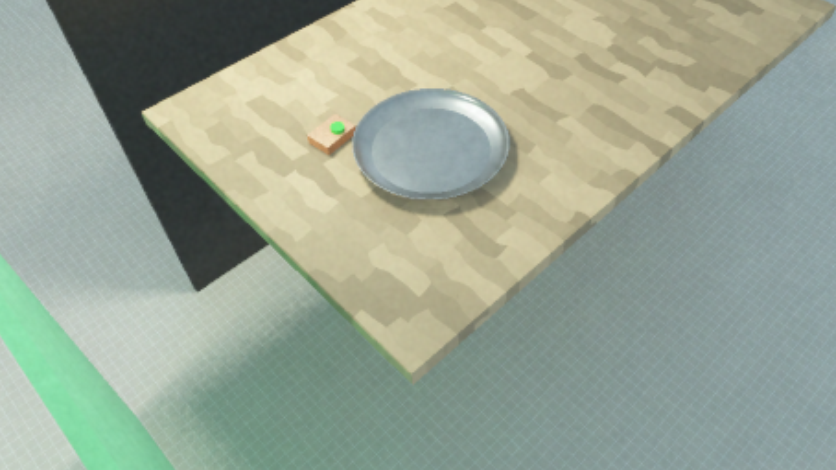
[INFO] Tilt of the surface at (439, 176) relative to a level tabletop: 0 degrees
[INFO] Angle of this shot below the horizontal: 52 degrees
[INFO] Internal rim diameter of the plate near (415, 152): 10in
